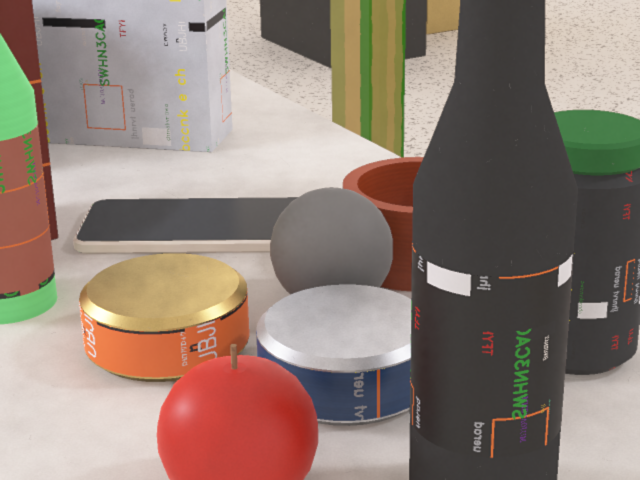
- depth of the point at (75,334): 64 centimeters
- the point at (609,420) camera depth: 55 centimeters
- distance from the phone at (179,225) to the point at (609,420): 31 centimeters
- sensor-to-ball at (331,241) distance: 62 centimeters
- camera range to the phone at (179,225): 76 centimeters
